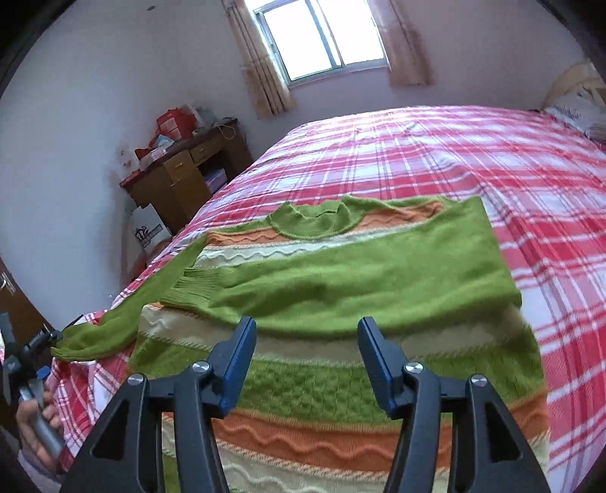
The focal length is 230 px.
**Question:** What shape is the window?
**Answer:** The window is rectangular.

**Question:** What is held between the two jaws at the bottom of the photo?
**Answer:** Nothing visible; they are open.

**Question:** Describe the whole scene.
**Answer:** A striped sweater in green, orange and cream is laid out on a bed with a red and white plaid cover, with one sleeve folded across it. Behind the bed are a dark wooden desk with items on it and a bright window with curtains. At the left edge, a hand holds a dark device near the other sleeve.

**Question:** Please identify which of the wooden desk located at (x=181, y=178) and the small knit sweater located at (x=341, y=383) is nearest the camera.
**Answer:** the small knit sweater

